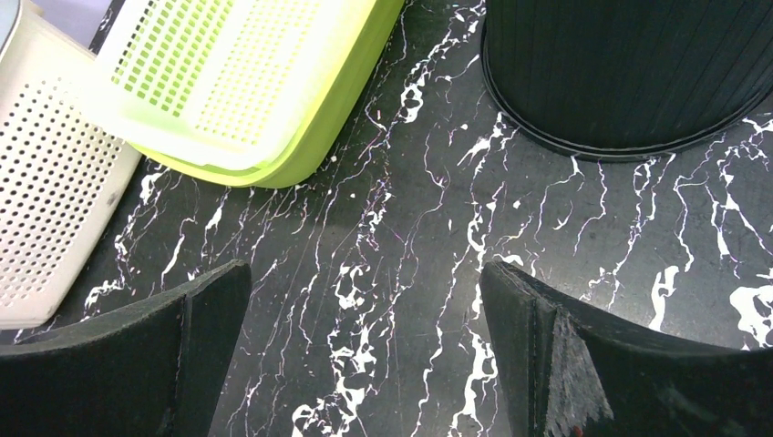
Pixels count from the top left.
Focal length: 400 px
Find: distance between gripper tips and the ribbed black bin @ (x=629, y=73).
(a) 20.5 centimetres
(b) 10.6 centimetres
(c) 76.8 centimetres
(d) 39.7 centimetres
Answer:
a
